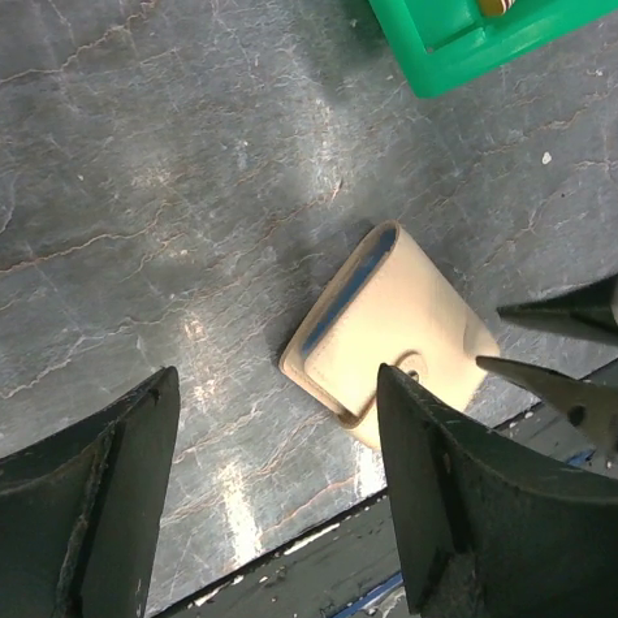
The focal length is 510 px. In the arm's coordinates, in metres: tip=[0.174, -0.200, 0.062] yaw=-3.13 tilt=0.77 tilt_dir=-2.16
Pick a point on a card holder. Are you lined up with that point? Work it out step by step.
Card holder: pixel (403, 319)
Spot straight below the gripper: (209, 334)
Gap right in the picture ≈ 0.080 m
Gap up in the picture ≈ 0.000 m
Picture right, in the arm's axes = (cos(yaw), sin(yaw)) = (cos(-3.13), sin(-3.13)) = (-1.000, -0.012)
Picture up, in the arm's axes = (-sin(yaw), cos(yaw)) = (0.012, -1.000)
Move = gap right · picture right + gap up · picture up = 0.080 · (-1.000, -0.012) + 0.000 · (0.012, -1.000) = (-0.080, -0.001) m
New position = tip + move = (0.174, -0.200) + (-0.080, -0.001) = (0.094, -0.201) m
Length of the move = √((-0.080)² + (-0.001)²) = 0.080 m
Lined up (within 0.02 m)? 0.080 ≥ 0.02, so no
